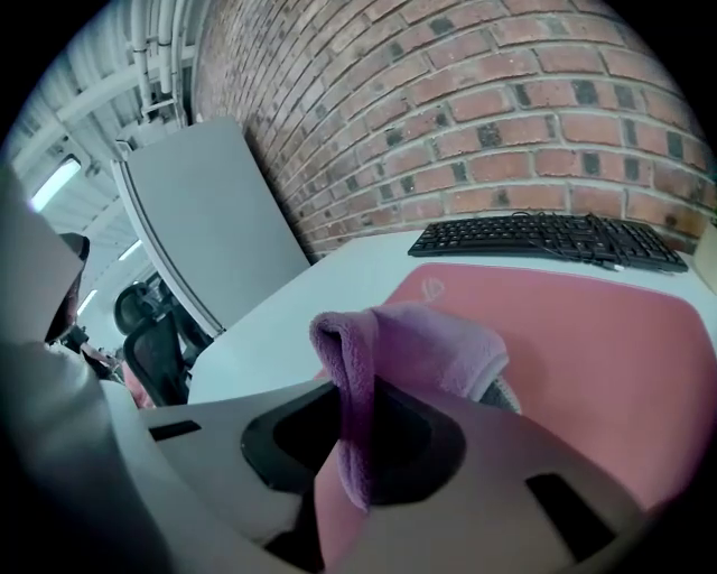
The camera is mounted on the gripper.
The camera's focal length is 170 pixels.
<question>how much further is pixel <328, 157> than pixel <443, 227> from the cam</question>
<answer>Approximately 13.2 cm.</answer>
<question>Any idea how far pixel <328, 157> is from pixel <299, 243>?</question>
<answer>Approximately 55.9 cm.</answer>
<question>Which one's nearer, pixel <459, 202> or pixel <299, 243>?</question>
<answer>Pixel <459, 202>.</answer>
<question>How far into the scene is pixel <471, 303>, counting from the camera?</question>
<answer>Approximately 15.3 cm.</answer>
